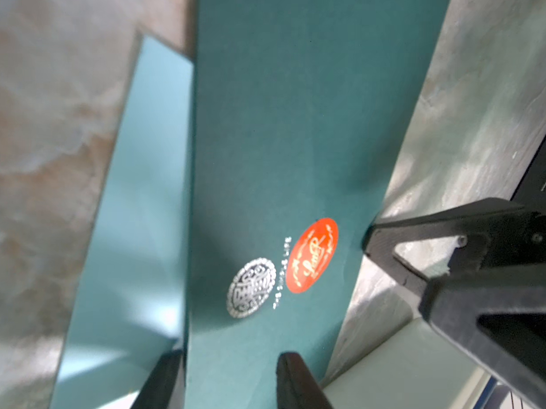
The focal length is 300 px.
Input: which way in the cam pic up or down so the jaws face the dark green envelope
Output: up
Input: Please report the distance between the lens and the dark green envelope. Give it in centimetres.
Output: 7.7 cm
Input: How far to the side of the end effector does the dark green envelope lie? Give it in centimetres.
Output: right: 2.5 cm
